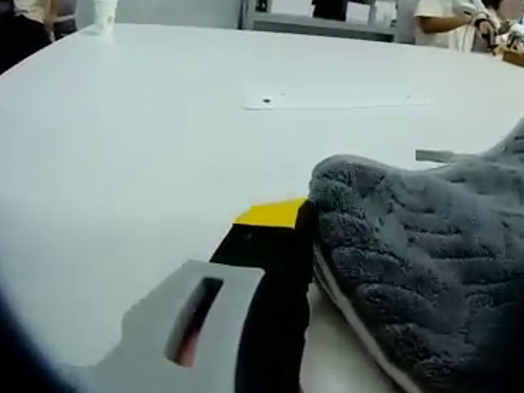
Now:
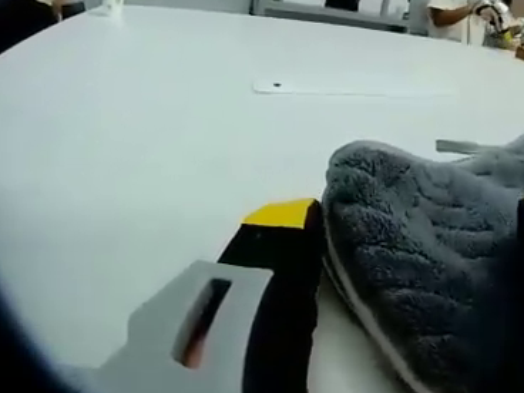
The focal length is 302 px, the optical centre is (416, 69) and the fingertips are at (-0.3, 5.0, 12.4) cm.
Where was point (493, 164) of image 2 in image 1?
[467, 171]
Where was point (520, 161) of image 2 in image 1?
[493, 168]
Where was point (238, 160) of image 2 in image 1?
[230, 172]
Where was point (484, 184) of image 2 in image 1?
[458, 191]
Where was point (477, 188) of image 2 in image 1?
[449, 195]
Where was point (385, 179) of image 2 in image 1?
[360, 189]
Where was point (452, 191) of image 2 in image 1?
[425, 198]
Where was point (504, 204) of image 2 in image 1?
[475, 209]
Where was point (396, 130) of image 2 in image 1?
[377, 142]
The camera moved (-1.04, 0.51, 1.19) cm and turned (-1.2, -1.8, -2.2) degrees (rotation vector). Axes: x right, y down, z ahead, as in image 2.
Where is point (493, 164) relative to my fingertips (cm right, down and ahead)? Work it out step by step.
Match in image 1: (467, 171)
Lens distortion: too large to triangulate
Estimated depth ≈ 17.5 cm
Right of the camera ≈ 4.8 cm
Down from the camera ≈ 5.9 cm
From the fingertips = (right, down, depth) - fingertips = (4.8, 5.9, 17.5) - (-0.3, 5.0, 12.4) = (5.1, 0.9, 5.1) cm
Between the fingers? no
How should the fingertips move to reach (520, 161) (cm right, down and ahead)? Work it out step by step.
Match in image 1: (493, 168)
Lens distortion: too large to triangulate
Estimated depth ≈ 18.1 cm
Right of the camera ≈ 6.8 cm
Down from the camera ≈ 6.0 cm
From the fingertips = (right, down, depth) - fingertips = (6.8, 6.0, 18.1) - (-0.3, 5.0, 12.4) = (7.1, 1.0, 5.7) cm
Between the fingers? no
